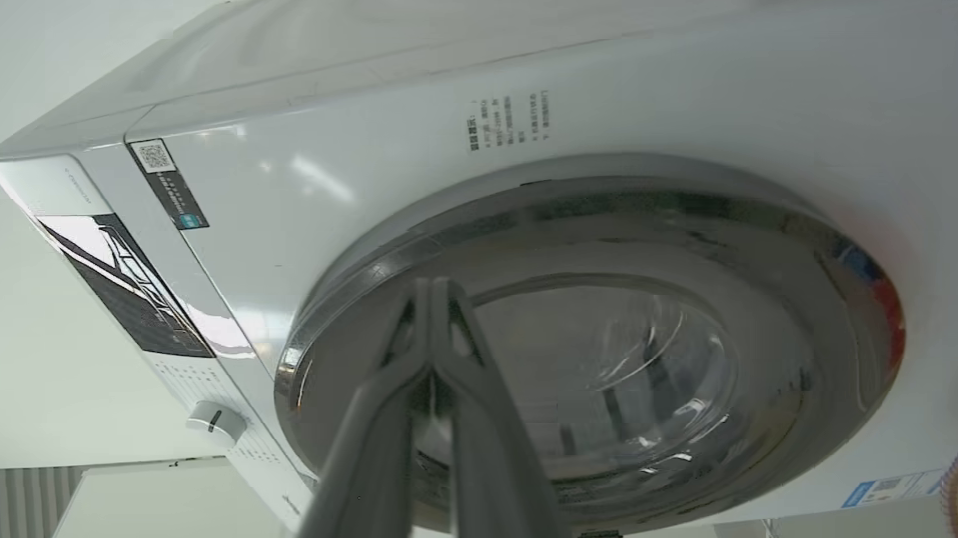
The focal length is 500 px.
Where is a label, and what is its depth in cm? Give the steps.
Pixel: (151, 152)
Endpoints: (144, 141), (192, 228)
Span in pixels = sqrt((192 - 144)^2 + (228 - 141)^2) = 99 px
Physical span: about 6.2 cm
Distance from the camera = focal length * physical span / span in pixels = 500 * 6.2 / 99 = 31.3 cm
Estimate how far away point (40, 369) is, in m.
1.290
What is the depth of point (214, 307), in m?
0.387
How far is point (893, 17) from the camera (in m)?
0.239
